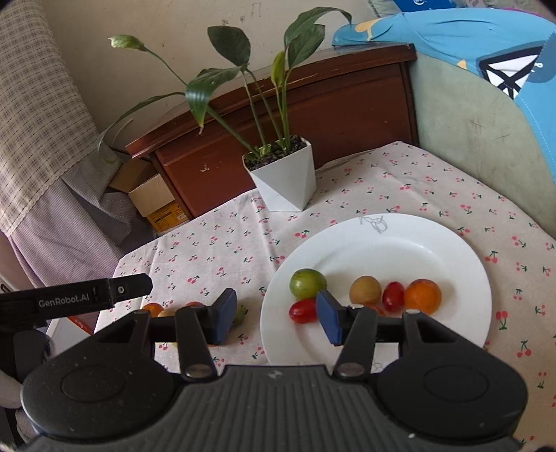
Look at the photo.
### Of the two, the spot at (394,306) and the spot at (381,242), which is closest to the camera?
the spot at (394,306)

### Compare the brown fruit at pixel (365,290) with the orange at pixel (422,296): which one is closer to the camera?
the orange

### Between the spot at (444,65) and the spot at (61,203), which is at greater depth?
the spot at (61,203)

